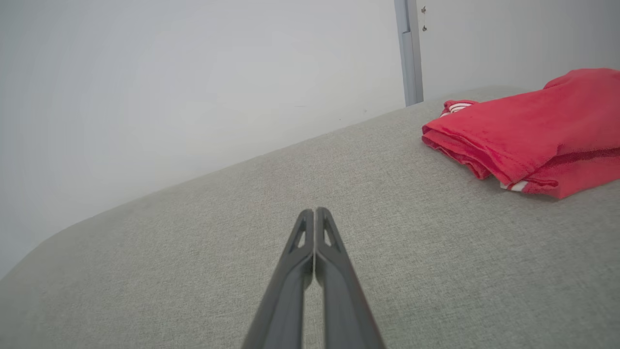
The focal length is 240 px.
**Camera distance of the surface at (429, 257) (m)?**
0.187 m.

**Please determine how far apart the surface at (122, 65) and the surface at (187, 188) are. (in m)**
0.313 m.

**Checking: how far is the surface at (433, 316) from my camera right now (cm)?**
15.7 cm.

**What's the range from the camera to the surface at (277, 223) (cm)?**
26.9 cm.

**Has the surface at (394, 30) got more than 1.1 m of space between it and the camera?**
No.

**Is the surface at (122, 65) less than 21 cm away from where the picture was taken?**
No.

